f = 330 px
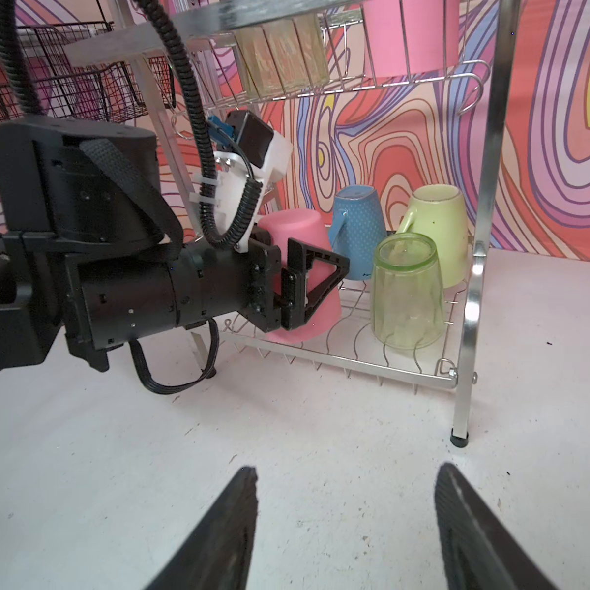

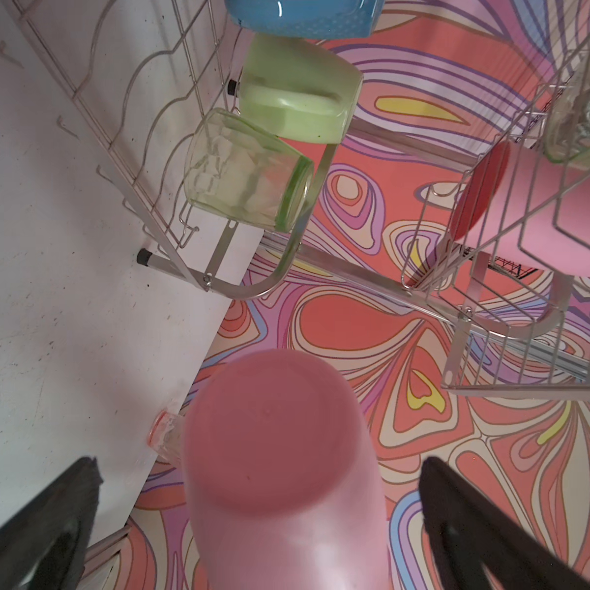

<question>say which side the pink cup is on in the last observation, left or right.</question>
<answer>Right</answer>
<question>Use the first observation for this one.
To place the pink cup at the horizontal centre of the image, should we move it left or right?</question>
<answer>Left</answer>
